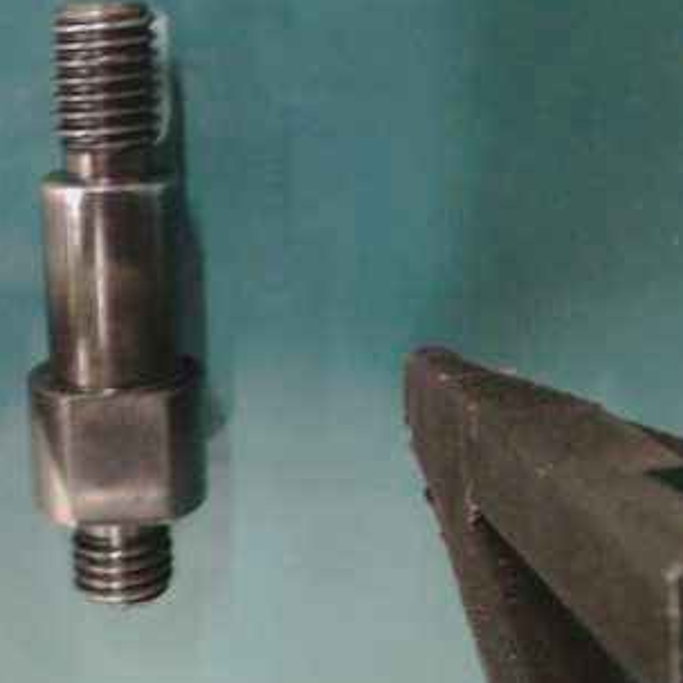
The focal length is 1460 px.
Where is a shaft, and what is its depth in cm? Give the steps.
Location: (111, 342)
Endpoints: (117, 3), (117, 603)
Size in pixels = 603 - 3 = 600 px
True size: about 6.2 cm
Depth = focal length * true size / size in pixels = 1460 * 6.2 / 600 = 15.1 cm
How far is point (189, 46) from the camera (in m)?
0.15
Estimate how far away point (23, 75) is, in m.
0.15
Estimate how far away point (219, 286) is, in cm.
15.9
